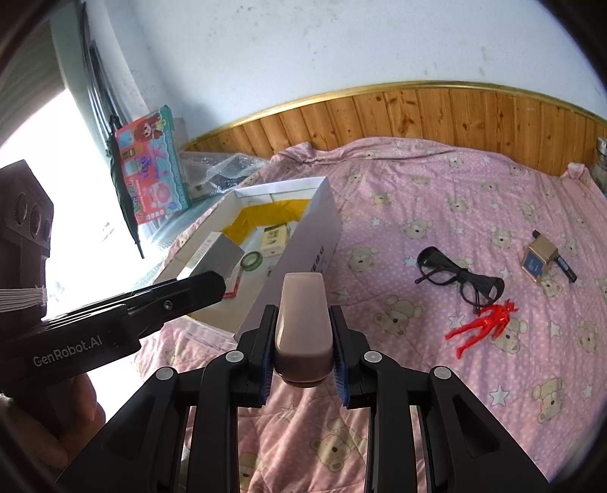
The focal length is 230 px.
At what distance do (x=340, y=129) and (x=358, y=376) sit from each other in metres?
0.723

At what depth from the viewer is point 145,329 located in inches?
3.18

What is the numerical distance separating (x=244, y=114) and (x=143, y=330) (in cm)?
90.3

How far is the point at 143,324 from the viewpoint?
0.079 meters

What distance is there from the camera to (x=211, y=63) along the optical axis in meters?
0.633

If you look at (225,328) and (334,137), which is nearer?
(225,328)

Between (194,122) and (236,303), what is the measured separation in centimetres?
95.1

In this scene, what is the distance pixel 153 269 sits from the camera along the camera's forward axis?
0.645m

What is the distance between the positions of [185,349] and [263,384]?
1.254 feet

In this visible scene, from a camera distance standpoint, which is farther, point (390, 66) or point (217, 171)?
point (217, 171)

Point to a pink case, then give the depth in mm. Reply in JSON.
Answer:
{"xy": [302, 325], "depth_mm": 92}

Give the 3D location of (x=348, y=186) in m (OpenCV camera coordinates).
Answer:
(0.124, -0.168, 0.579)

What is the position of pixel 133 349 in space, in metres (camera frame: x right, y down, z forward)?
(-0.064, 0.038, 0.067)

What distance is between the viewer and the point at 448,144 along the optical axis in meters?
0.504

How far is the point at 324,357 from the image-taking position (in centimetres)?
8.1

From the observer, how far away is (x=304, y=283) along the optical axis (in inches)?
4.68

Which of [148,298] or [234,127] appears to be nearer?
[148,298]

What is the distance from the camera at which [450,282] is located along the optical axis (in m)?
0.293
